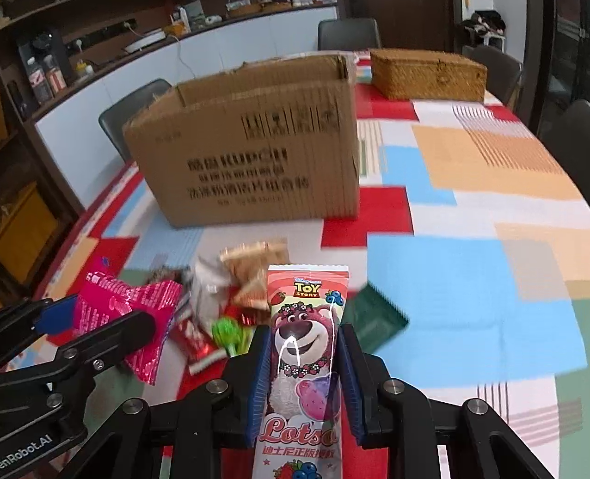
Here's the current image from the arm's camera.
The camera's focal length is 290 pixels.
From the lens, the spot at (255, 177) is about 27.2 cm away.
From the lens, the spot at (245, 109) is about 21.9 cm away.
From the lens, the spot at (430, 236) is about 26.7 cm away.
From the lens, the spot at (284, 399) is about 9.8 cm away.
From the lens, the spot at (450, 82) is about 47.7 cm away.
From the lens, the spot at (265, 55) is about 174.7 cm away.
